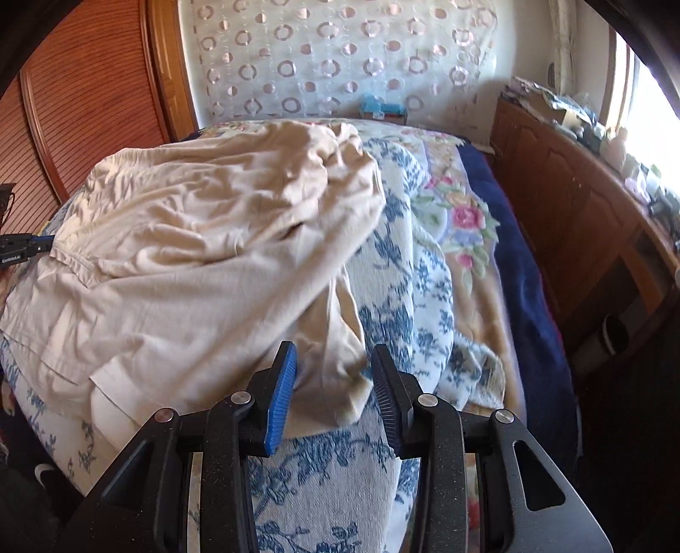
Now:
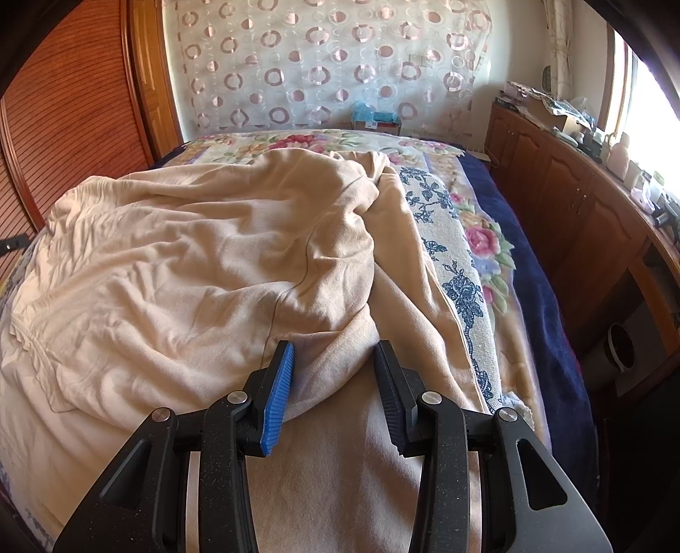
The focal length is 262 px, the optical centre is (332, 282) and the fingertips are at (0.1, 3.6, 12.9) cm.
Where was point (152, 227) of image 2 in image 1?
[183, 174]
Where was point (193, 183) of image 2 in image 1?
[214, 146]
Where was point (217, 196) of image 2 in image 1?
[232, 153]
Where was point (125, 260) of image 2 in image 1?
[161, 195]
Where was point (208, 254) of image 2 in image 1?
[223, 184]
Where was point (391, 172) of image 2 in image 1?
[357, 139]
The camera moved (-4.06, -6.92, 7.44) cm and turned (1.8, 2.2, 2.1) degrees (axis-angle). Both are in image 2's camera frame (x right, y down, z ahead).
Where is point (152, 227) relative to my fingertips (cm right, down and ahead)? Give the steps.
Match in image 1: (183, 174)
Lens distortion: too large to triangulate
Estimated depth ≈ 18.7 cm
Right of the camera ≈ -15.8 cm
Down from the camera ≈ -4.8 cm
From the fingertips = (right, down, depth) − fingertips = (-15.8, -4.8, 18.7) − (0.1, 3.6, 12.9) = (-15.9, -8.4, 5.8) cm
If I closed now, would that point be between the fingertips? no
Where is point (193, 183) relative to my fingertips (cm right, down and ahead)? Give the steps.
Match in image 1: (214, 146)
Lens distortion: too large to triangulate
Estimated depth ≈ 21.3 cm
Right of the camera ≈ -13.4 cm
Down from the camera ≈ -9.5 cm
From the fingertips = (right, down, depth) − fingertips = (-13.4, -9.5, 21.3) − (0.1, 3.6, 12.9) = (-13.5, -13.1, 8.4) cm
If I closed now, would that point be between the fingertips? no
